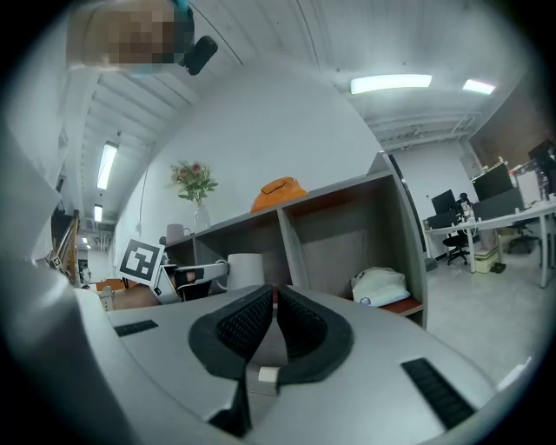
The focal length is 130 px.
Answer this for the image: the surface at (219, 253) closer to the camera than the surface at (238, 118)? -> Yes.
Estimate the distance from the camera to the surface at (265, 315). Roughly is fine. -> 9 cm from the camera.
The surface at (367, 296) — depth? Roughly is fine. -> It's 23 cm away.
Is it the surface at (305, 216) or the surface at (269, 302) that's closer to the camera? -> The surface at (269, 302) is the nearer one.
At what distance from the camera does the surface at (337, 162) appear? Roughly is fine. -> I'd say 38 cm.
